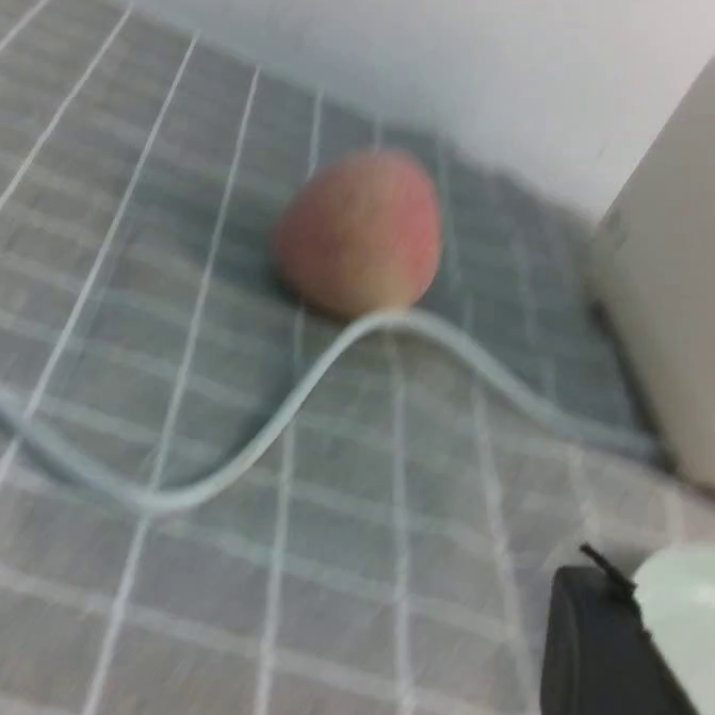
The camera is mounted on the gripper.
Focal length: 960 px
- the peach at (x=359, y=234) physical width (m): 0.081
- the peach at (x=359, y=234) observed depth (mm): 433
